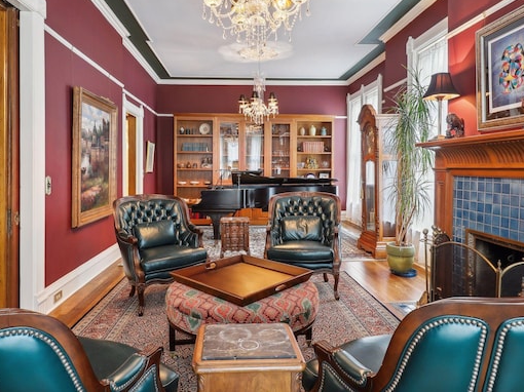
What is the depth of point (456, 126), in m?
2.924
